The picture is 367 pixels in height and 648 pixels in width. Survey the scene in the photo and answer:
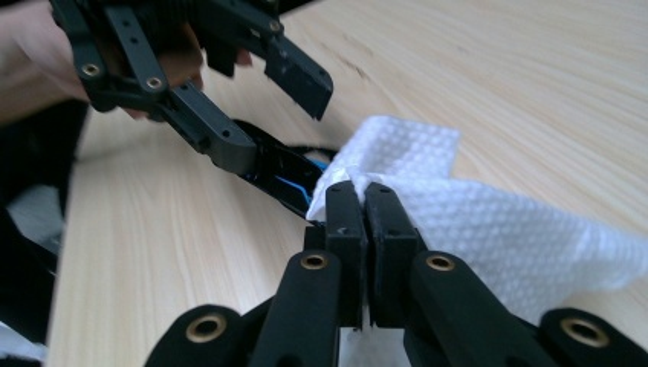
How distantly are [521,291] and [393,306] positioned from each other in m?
0.070

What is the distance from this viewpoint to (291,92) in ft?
0.559

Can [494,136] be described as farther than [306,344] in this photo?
Yes

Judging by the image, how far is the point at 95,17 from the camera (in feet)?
0.474

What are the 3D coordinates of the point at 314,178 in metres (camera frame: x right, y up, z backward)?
(-0.004, 0.002, -0.156)

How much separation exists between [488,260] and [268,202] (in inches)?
5.50

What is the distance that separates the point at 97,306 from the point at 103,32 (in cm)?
14.9

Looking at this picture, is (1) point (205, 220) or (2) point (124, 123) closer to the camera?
(1) point (205, 220)

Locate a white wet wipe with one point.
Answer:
(489, 230)

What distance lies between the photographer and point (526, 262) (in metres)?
0.113

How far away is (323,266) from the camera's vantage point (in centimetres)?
6.6

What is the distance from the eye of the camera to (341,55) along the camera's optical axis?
1.043 ft

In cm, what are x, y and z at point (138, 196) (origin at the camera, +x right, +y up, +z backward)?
(-14.0, -1.0, -24.9)

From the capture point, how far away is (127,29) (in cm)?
13.8

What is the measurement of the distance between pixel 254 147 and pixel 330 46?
0.243 metres

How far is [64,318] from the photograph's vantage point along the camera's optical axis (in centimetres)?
19.1

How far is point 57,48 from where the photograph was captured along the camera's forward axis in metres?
0.172

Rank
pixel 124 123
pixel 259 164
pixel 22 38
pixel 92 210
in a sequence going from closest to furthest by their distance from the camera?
pixel 259 164 → pixel 22 38 → pixel 92 210 → pixel 124 123
